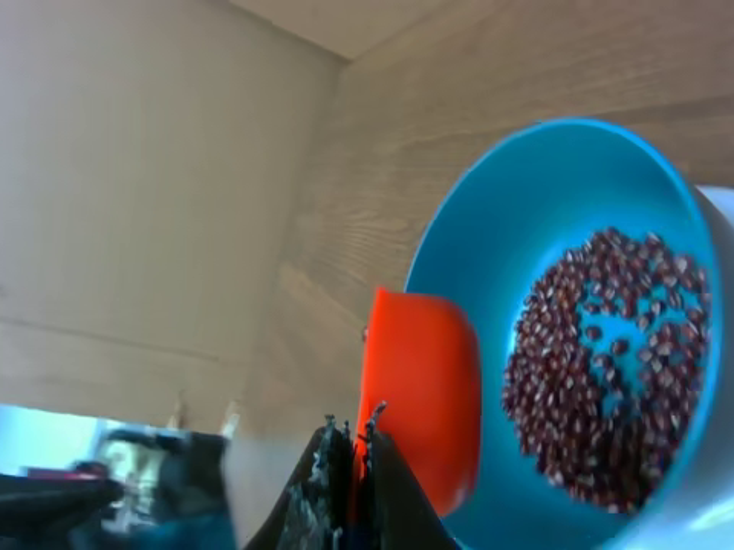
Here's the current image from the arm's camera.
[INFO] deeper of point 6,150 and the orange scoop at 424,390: Point 6,150.
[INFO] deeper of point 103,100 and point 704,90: Point 103,100.
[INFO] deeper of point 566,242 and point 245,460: Point 245,460.
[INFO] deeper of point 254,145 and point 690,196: Point 254,145.
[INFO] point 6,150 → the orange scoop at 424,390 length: 94 centimetres.
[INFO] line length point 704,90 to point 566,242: 11 centimetres.
